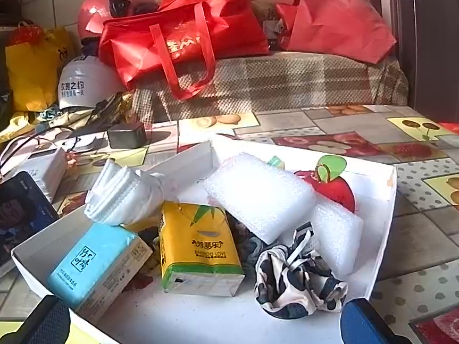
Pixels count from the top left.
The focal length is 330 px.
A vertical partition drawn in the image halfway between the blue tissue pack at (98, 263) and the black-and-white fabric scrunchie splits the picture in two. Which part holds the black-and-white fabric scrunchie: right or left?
Right.
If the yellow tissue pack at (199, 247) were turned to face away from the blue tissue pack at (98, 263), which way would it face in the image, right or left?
Right.
